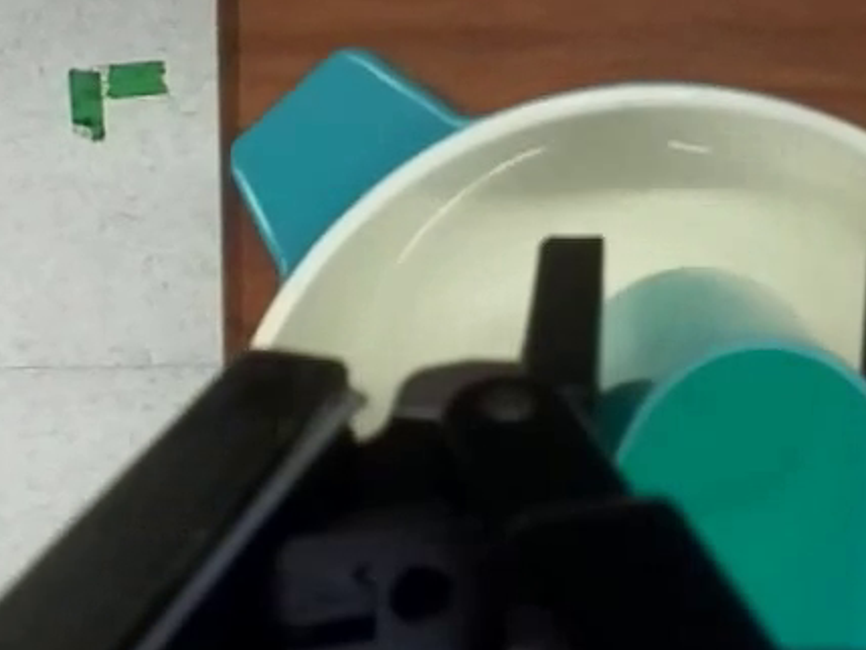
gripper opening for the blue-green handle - 1.8 cm
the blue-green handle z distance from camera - 21.4 cm
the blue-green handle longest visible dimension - 3.1 cm
